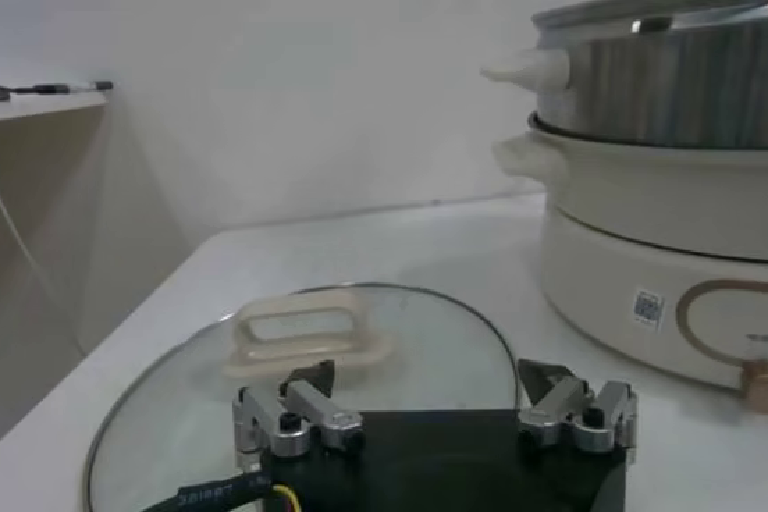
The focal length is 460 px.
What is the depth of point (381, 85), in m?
0.595
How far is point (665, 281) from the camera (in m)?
0.259
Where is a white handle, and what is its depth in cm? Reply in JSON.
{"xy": [533, 68], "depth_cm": 27.7}
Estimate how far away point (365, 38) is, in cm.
57.1
